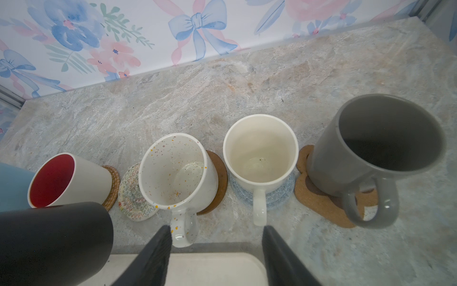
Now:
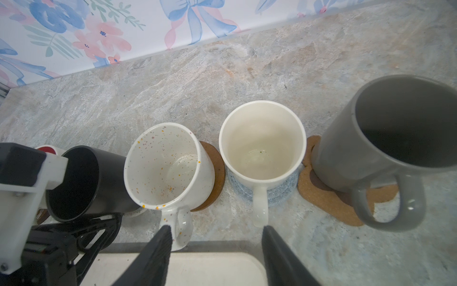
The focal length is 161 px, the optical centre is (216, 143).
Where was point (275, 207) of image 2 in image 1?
[274, 210]
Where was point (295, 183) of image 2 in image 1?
[292, 188]
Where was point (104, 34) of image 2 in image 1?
[116, 52]
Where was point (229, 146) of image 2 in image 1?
[232, 154]
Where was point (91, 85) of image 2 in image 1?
[103, 98]
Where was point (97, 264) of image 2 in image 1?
[107, 265]
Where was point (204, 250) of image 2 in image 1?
[208, 251]
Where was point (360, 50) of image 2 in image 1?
[349, 68]
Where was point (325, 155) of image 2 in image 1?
[317, 163]
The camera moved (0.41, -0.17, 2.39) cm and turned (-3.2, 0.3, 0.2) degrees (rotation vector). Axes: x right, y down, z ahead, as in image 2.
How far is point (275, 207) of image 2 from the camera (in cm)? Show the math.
Match in image 1: (274, 210)
Lens distortion: small
Corrected for the turn = (274, 210) rotated by (3.2, -0.3, -0.2) degrees = (272, 199)
Shift in y = 199 − 207 = -8 px, too small to triangulate
Depth ≈ 22.7 cm
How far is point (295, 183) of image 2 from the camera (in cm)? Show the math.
Match in image 1: (292, 188)
Lens distortion: small
Corrected for the turn = (292, 188) rotated by (3.2, -0.3, -0.2) degrees = (290, 178)
Shift in x = 290 − 295 = -5 px, too small to triangulate
Depth ≈ 22.7 cm
